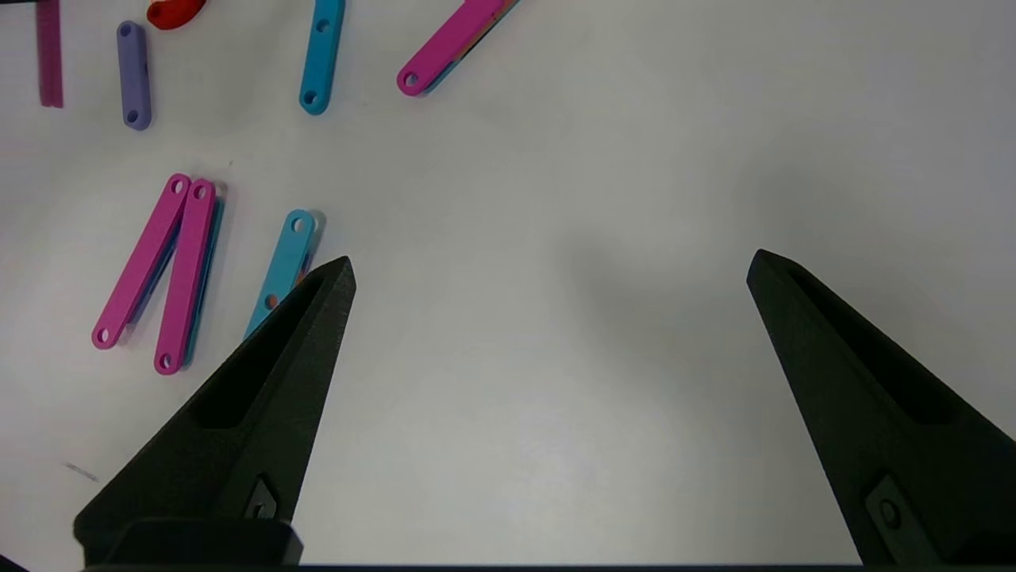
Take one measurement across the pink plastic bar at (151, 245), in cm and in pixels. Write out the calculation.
True size ≈ 13.0 cm
Endpoints: (100, 349), (186, 176)
Size in the image = sqrt((186 - 100)^2 + (349 - 176)^2) = 193 px
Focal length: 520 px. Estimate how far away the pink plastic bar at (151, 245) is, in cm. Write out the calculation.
Distance = focal length * true size / size in the image = 520 * 13.0 / 193 = 35.0 cm
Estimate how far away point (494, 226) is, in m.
0.297
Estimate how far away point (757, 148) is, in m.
0.268
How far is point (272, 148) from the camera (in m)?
0.345
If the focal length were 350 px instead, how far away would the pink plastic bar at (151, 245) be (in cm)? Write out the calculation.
Distance = focal length * true size / size in the image = 350 * 13.0 / 193 = 23.6 cm
